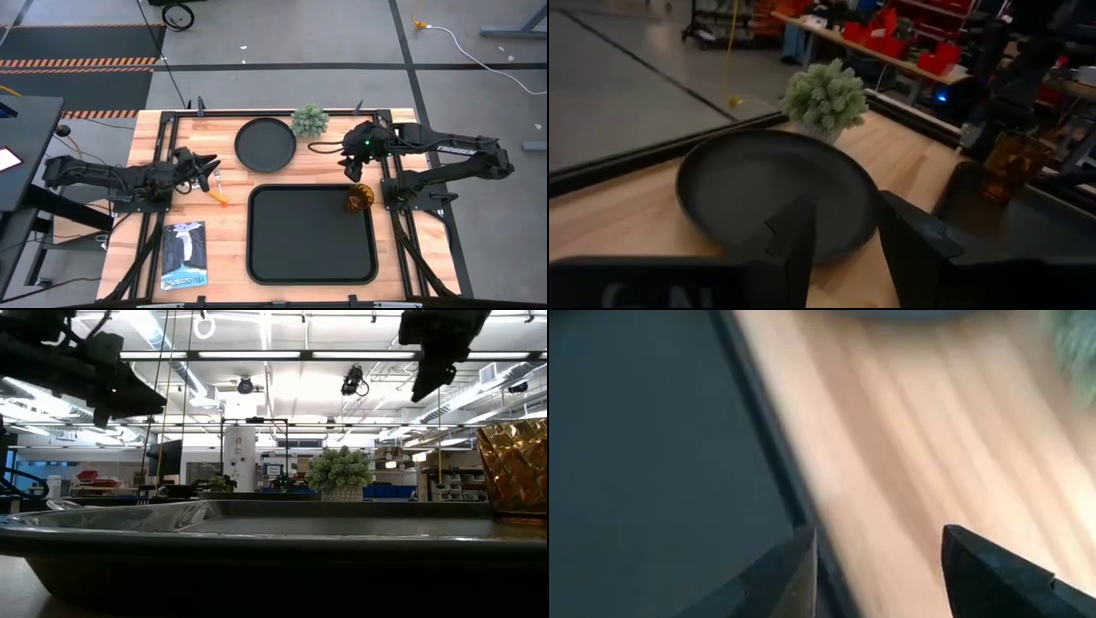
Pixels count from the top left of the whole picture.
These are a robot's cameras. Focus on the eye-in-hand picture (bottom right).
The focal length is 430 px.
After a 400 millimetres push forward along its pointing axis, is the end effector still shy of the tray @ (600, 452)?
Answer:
No
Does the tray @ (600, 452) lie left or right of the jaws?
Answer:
Left
